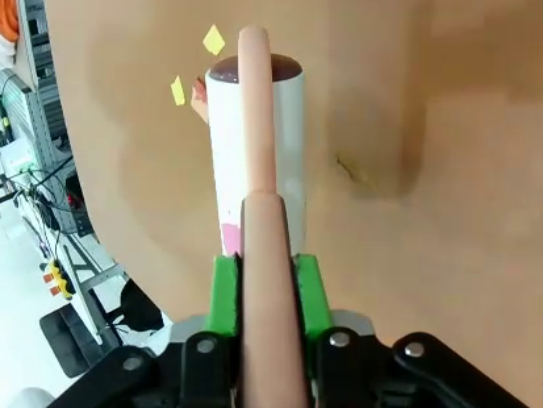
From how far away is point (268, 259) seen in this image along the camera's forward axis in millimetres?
142

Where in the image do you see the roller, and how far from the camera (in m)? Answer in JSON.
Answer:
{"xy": [254, 142], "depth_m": 0.168}

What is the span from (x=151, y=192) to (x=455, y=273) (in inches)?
14.48

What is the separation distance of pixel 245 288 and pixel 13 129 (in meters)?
2.122

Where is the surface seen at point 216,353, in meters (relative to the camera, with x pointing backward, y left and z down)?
(-0.107, 0.013, 0.035)

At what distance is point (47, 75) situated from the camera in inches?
57.54

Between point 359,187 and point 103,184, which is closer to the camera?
point 359,187

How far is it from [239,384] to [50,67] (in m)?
1.618

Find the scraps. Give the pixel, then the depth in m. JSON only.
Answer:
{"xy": [214, 41], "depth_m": 0.326}

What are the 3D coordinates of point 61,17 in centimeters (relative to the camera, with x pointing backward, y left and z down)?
(-57.1, 28.7, -24.9)

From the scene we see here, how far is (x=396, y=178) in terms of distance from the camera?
24.8 cm

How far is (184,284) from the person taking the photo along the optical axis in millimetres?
551

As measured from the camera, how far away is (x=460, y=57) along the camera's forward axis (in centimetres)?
19.1

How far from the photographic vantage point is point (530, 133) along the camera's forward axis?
180mm

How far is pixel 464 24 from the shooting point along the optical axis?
0.183 meters

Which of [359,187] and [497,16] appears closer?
[497,16]

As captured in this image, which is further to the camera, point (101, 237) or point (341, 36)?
point (101, 237)

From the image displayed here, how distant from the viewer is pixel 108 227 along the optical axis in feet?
2.369

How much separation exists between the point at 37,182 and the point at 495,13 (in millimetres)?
1724
